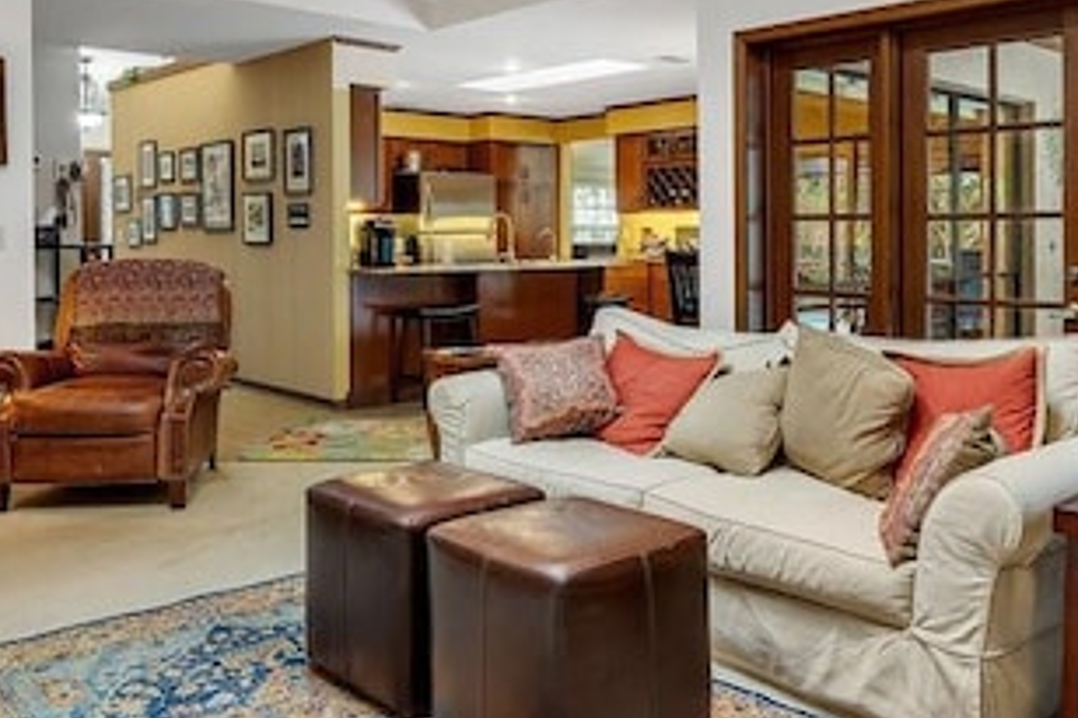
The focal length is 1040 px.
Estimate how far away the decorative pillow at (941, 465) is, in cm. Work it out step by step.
Edges: (991, 412), (880, 541)
True size ≈ 38.2 cm
Size in the image = sqrt((991 - 880)^2 + (541 - 412)^2) = 170 px
Distance = focal length * true size / size in the image = 1040 * 38.2 / 170 = 233.7 cm
